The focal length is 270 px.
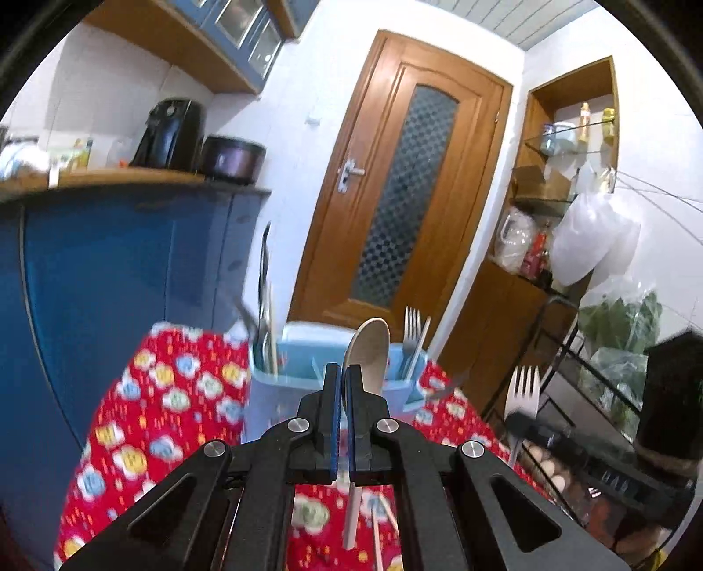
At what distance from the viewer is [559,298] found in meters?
0.450

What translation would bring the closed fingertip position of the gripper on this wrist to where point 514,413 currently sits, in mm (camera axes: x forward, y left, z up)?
(22, -119, -45)

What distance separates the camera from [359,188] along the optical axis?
1287 millimetres

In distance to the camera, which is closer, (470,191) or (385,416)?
(385,416)

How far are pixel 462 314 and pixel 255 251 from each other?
1.173 m

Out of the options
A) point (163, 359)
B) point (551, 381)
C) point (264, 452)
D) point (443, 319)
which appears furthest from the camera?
point (443, 319)

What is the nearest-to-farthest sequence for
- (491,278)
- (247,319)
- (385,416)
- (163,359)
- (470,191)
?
(385,416), (247,319), (163,359), (491,278), (470,191)

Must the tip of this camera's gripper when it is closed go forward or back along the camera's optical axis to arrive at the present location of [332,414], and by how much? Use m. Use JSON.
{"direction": "back", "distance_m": 0.047}

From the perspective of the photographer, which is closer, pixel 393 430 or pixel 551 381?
pixel 393 430

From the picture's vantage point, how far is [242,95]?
43.26 inches

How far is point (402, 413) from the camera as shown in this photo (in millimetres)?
261

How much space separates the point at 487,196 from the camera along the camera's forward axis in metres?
1.286

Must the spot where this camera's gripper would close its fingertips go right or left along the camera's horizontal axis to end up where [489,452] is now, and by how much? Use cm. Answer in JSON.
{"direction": "right", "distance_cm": 4.1}

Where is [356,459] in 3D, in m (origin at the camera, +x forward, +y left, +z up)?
(0.065, -0.003, -0.043)

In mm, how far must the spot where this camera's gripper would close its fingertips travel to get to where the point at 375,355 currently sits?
16

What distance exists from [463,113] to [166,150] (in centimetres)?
142.3

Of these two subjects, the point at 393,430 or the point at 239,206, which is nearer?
the point at 393,430

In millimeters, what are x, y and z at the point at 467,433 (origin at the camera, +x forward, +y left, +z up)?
(375, -199, -217)

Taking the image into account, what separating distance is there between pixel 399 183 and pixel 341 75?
2.288 ft

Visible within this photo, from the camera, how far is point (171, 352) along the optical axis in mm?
351

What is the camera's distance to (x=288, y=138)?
47.67 inches

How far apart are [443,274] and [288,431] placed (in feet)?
4.900

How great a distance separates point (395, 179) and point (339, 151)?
0.318 m

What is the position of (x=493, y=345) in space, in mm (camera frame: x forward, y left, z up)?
(1012, -621, -189)

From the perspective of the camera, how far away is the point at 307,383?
204 mm

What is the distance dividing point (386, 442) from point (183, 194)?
78.3cm

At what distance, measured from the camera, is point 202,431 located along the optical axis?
0.256 metres
